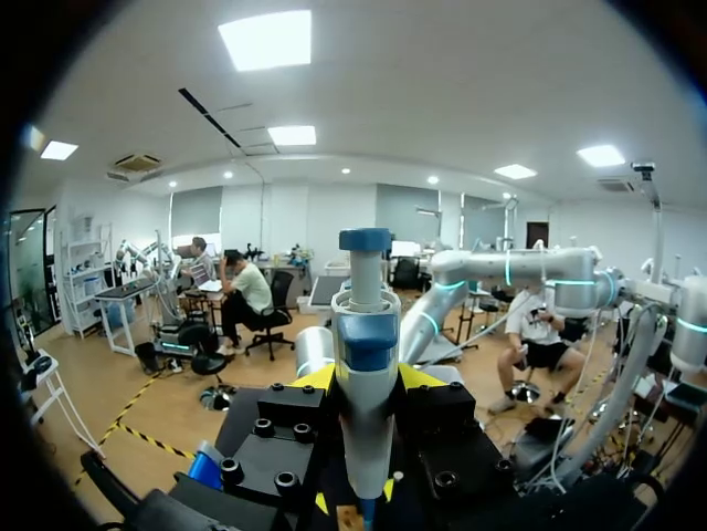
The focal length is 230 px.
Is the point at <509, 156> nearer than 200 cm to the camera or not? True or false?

false

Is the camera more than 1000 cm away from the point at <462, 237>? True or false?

false

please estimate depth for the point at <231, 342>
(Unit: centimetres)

214.6

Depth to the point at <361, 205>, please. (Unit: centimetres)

525.2

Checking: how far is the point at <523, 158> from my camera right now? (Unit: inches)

104.4

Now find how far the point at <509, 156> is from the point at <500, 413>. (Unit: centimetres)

336.8

